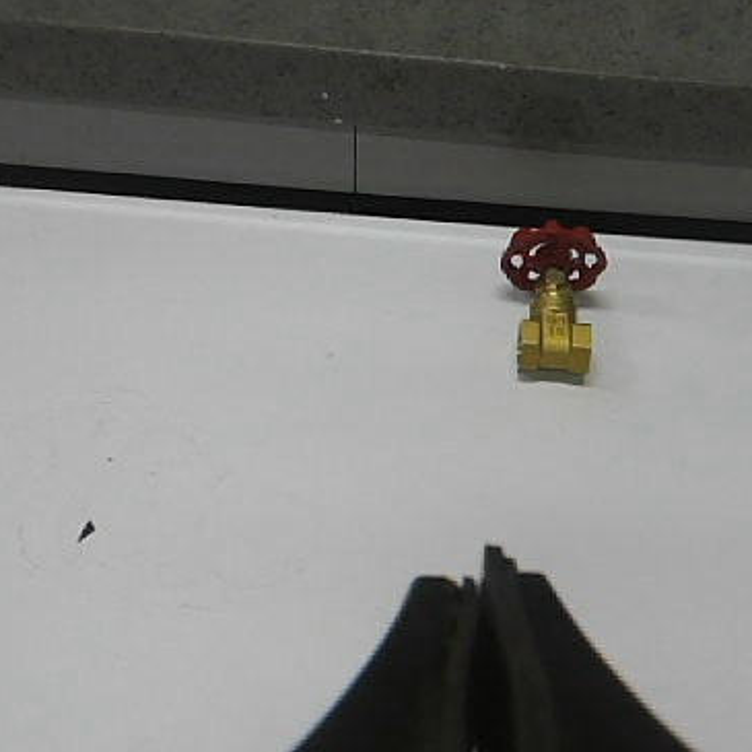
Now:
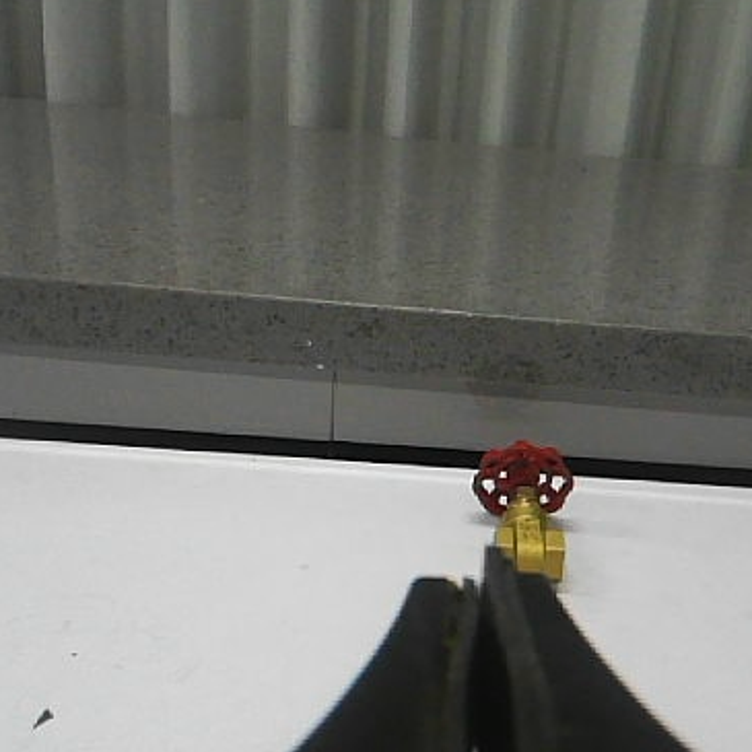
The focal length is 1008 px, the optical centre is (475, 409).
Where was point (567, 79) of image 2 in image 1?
out of view
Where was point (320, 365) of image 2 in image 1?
[338, 120]
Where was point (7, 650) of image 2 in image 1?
[45, 454]
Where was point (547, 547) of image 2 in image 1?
[573, 343]
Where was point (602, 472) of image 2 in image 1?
[638, 230]
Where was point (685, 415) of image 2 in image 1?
[734, 172]
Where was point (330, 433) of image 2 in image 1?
[353, 185]
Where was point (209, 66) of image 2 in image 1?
out of view
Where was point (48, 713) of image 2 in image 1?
[91, 526]
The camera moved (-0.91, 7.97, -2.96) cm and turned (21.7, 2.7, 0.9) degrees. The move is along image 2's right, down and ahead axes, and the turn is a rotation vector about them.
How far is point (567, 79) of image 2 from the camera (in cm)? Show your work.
Match in image 1: out of view, so can't triangulate
Depth ≈ 109.1 cm
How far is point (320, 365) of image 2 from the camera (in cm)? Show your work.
Match in image 1: (338, 120)
Lens distortion: small
Without the rotation = (338, 120) rotated by (-21.7, -2.7, -0.9) degrees = (293, 512)
Parallax in y = 512 - 365 = 147 px
Pixels from centre = 512 - 409 = 103 px
Depth = (focal length * move down - pixels from centre * move ahead) / parallax = (1008 * 7.97 - 103 * (-2.96)) / 147 = (8033.76 - (-304.88)) / 147 = 8338.64 / 147 = 56.7 cm
